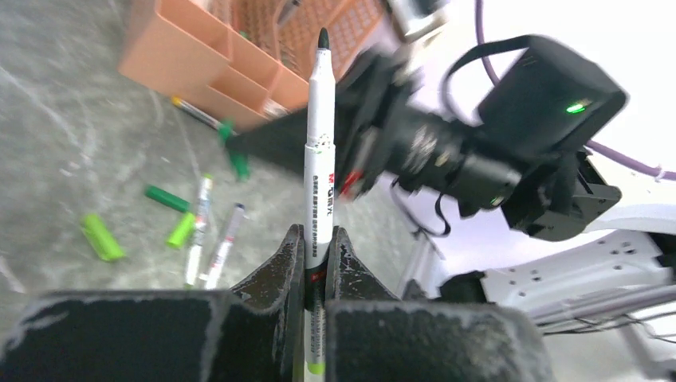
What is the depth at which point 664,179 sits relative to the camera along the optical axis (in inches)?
12.01

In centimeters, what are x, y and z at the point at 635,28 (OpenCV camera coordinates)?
(48.2, -26.7, 55.0)

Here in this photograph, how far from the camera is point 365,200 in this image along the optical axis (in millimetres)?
672

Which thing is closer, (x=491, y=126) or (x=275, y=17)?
(x=491, y=126)

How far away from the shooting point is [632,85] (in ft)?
1.880

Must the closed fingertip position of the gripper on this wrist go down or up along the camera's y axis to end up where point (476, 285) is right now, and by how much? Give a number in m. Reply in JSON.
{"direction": "down", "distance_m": 0.114}

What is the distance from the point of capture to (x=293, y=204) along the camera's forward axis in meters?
0.494

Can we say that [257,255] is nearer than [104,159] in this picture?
No

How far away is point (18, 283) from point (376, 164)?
25.1cm

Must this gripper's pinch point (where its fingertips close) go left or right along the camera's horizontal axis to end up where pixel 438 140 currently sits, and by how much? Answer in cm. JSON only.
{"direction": "right", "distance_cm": 7.5}

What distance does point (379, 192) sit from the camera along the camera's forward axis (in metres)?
0.737

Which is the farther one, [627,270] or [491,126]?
[627,270]

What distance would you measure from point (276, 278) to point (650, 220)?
1.259ft

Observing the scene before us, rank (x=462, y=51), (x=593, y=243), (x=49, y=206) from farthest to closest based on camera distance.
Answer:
(x=462, y=51) → (x=593, y=243) → (x=49, y=206)

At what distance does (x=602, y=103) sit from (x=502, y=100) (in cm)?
5.3

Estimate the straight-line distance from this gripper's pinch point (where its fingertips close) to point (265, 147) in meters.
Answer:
0.108

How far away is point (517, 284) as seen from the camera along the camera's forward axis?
46.0cm

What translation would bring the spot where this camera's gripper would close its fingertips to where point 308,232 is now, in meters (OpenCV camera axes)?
(-0.004, -0.004, -0.032)

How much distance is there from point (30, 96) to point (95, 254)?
0.487 feet

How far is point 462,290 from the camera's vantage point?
0.494 m

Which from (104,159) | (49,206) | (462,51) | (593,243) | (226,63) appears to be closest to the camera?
(49,206)

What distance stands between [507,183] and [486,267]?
61.4 centimetres

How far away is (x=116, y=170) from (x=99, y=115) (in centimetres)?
6.1

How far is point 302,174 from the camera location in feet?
0.788

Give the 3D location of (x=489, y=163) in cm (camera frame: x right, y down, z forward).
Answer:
(10.8, -2.1, 24.5)

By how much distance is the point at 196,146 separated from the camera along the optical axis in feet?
1.327

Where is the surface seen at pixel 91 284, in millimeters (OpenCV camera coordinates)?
(-186, 69, 258)
